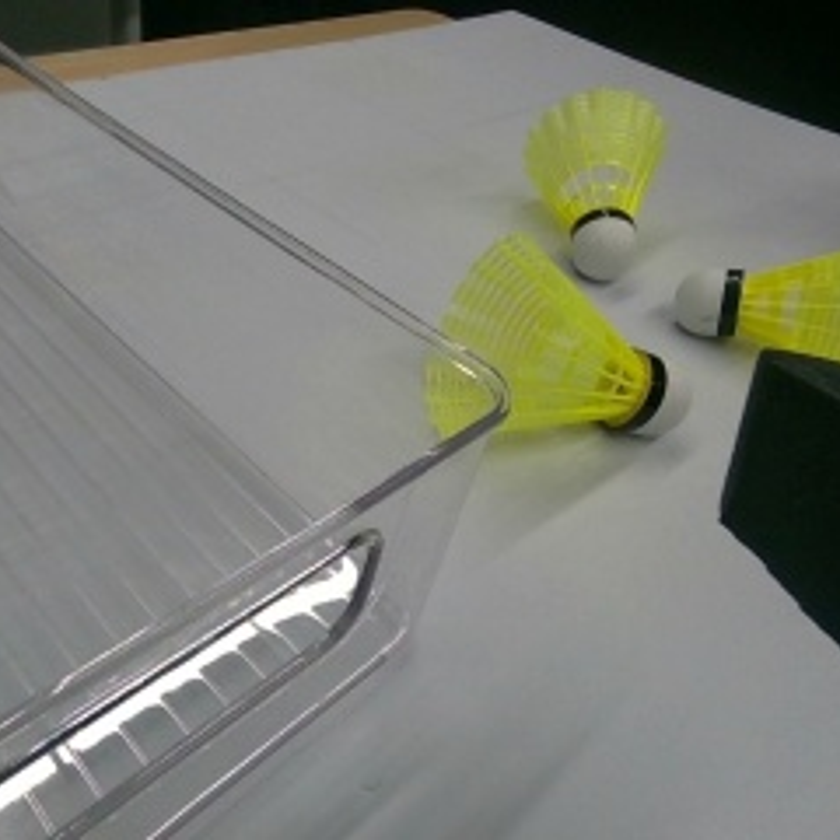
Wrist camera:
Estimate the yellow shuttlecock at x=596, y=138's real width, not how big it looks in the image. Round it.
5 cm
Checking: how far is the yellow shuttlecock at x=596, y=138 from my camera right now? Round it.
33 cm
